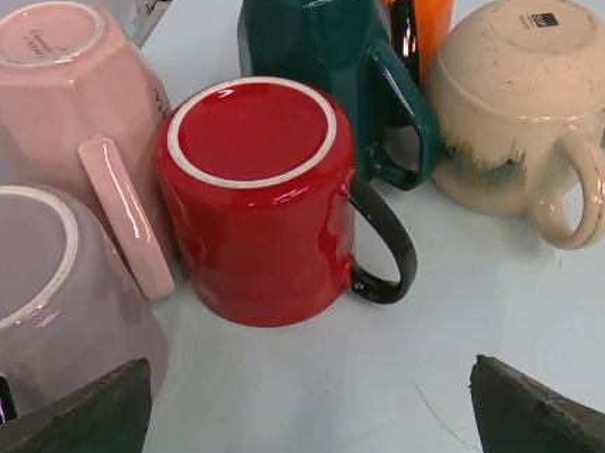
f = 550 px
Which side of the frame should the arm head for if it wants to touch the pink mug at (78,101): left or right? Left
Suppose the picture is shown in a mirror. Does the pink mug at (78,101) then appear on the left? No
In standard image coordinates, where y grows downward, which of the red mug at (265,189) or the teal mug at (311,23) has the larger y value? The red mug
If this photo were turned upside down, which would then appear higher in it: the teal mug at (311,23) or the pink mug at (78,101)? The pink mug
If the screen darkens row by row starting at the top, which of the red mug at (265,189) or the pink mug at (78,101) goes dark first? The pink mug
